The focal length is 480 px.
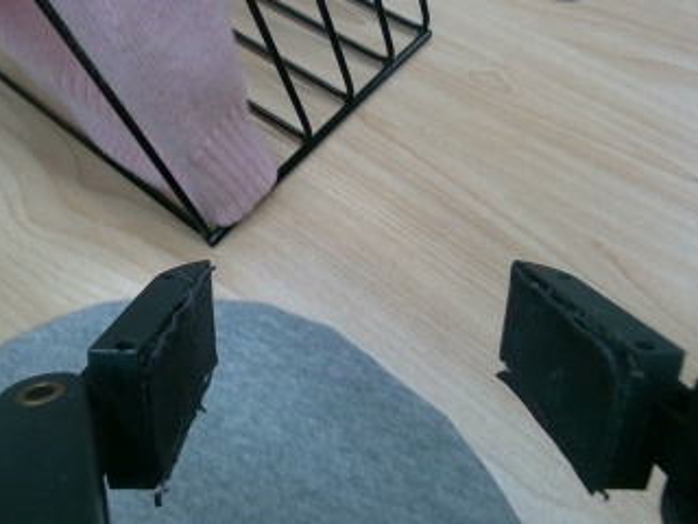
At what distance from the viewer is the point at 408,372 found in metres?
0.170

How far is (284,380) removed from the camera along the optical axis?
16.0 centimetres

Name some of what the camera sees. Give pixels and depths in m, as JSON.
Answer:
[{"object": "grey hat", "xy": [317, 435], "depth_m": 0.153}]

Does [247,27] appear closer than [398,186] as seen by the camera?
No

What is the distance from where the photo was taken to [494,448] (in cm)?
16.0

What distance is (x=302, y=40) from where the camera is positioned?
24.3cm

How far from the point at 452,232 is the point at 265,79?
11.8 centimetres

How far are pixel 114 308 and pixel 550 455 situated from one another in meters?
0.159

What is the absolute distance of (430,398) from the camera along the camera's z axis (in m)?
0.166

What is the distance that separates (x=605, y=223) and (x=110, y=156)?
0.693 feet

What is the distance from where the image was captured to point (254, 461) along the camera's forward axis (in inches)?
5.86

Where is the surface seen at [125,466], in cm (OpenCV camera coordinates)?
(-3.3, 3.0, 6.8)

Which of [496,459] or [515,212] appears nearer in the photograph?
[496,459]

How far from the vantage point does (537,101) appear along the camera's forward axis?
0.232 metres

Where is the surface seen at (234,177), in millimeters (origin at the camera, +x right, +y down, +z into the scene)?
(-43, -31, 174)

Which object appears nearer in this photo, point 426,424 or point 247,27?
point 426,424

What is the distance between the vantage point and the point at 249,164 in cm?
17.8

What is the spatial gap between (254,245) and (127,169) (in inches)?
2.65
